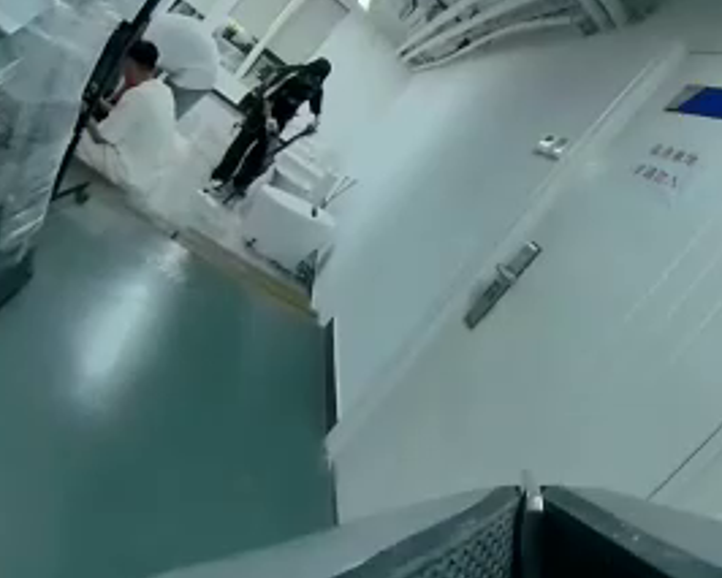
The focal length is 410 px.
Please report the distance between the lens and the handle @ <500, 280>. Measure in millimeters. 1221 mm
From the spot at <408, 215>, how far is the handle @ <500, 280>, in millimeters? 1237 mm
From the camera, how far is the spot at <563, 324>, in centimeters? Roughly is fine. 91 cm
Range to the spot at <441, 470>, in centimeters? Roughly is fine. 105 cm
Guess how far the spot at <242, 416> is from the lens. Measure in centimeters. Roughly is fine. 164 cm
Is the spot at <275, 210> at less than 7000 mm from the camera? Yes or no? Yes
